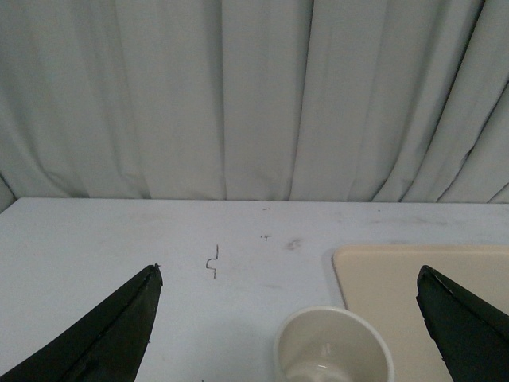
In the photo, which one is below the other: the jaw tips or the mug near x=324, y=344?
the mug near x=324, y=344
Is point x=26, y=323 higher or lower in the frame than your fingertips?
lower
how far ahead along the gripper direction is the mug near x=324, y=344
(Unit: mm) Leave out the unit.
120
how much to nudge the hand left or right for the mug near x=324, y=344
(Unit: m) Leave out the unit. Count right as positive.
+0.061
